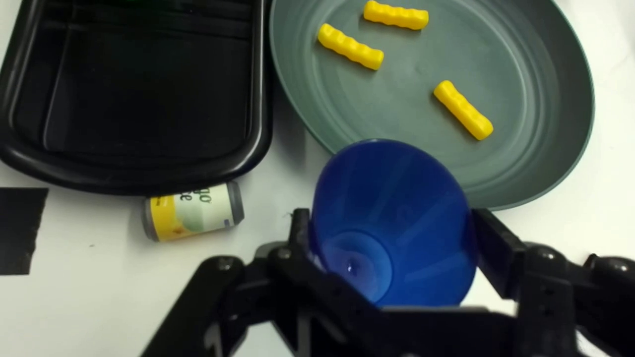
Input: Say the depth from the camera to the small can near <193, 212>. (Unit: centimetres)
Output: Roughly 20.3 cm.
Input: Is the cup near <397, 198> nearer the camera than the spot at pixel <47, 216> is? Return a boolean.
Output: True
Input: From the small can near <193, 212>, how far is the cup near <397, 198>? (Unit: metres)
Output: Roughly 0.111 m.
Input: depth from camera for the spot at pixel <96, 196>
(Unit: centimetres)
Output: Roughly 22.0 cm.
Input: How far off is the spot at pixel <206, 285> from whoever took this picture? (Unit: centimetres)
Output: Roughly 10.3 cm.
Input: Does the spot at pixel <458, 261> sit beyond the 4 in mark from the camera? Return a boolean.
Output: True
